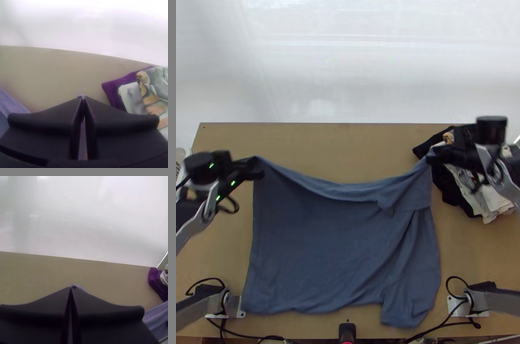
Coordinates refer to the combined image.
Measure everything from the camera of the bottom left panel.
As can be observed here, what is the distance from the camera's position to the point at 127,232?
602 millimetres

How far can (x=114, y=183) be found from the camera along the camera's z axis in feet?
1.293

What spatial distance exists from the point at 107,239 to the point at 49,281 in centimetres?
40.3

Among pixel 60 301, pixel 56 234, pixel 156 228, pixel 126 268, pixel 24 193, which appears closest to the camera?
pixel 60 301

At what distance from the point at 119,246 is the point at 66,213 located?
38.9 cm

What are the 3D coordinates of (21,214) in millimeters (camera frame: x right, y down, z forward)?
(-263, -201, 375)

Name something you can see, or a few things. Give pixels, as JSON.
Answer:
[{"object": "shirt", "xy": [167, 312]}]

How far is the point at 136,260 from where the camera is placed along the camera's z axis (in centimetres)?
81.0

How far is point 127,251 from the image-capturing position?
0.708m

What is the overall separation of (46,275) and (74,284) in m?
0.099

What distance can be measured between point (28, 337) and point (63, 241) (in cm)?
51.8

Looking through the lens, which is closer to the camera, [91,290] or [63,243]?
[91,290]

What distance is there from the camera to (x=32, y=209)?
380 mm

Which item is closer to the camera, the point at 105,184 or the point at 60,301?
the point at 60,301

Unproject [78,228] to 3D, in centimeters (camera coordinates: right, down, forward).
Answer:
(-2.6, -15.1, 50.4)

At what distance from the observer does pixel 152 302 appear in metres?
0.423

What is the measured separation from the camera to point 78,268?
429 mm

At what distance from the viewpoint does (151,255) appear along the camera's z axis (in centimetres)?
83.6
